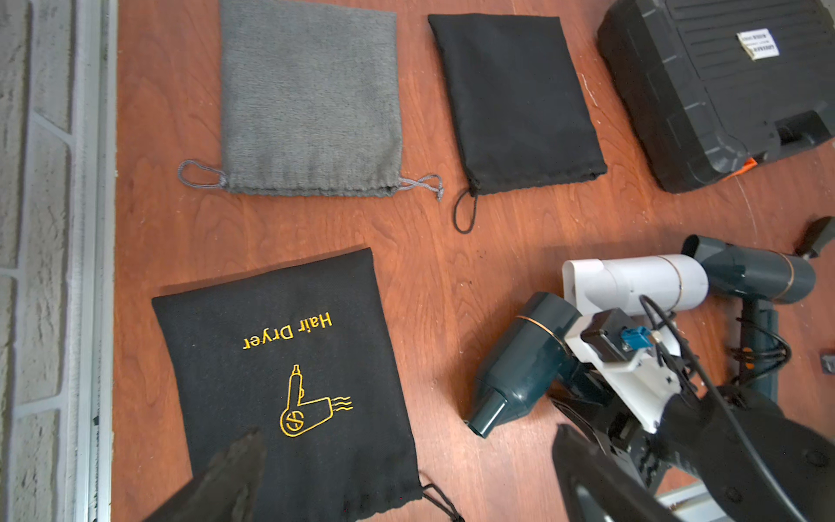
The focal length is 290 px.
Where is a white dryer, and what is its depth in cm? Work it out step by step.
Location: (642, 285)
Edges: (563, 290), (708, 282)
Apparent size = √((708 - 563)² + (290 - 282)²) = 145 px
Real size ≈ 16.6 cm
Distance from the camera = focal length · real size / apparent size = 290 · 16.6 / 145 = 33.2 cm
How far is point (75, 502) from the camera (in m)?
0.27
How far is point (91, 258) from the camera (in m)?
0.30
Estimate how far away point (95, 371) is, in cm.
28.1
